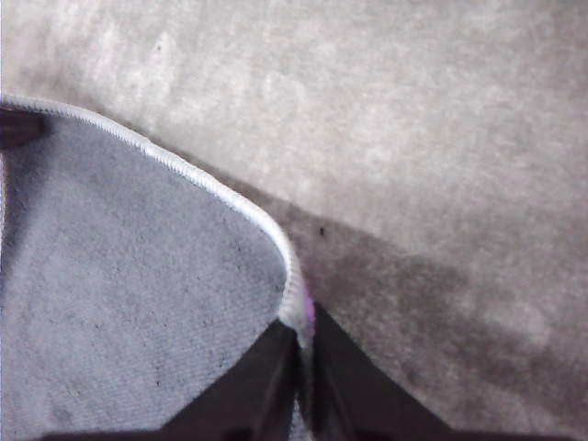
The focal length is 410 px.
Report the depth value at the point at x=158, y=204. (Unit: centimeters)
17.3cm

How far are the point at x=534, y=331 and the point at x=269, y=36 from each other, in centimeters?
12.5cm

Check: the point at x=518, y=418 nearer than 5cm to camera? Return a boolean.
false

